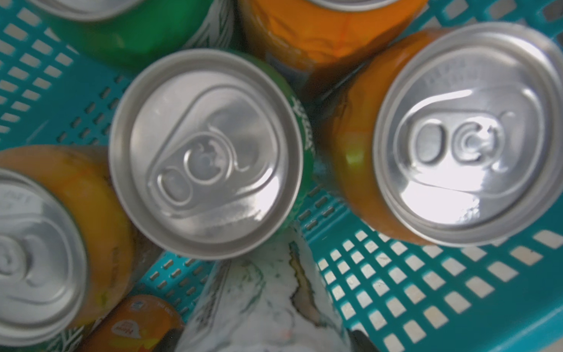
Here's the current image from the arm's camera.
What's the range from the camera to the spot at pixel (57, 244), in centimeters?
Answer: 6.6
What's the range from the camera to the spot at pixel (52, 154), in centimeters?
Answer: 7.7
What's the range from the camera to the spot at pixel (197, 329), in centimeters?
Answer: 6.3
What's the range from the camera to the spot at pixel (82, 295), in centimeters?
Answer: 6.7
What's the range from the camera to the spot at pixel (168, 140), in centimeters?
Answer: 6.5
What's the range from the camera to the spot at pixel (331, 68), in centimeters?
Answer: 8.9
